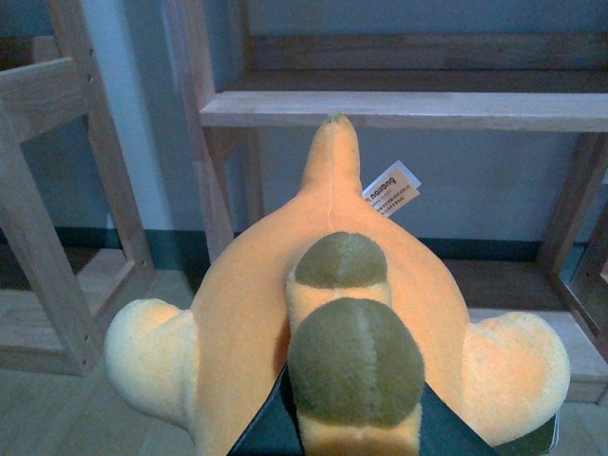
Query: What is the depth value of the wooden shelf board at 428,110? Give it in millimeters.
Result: Looks like 424 mm.
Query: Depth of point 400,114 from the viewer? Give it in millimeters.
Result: Depth: 416 mm.
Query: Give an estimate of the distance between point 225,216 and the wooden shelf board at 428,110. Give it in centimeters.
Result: About 29.4 cm apart.
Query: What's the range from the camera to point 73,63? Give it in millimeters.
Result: It's about 609 mm away.
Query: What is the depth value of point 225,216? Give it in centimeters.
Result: Estimated at 52.7 cm.
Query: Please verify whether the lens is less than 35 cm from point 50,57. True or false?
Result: false
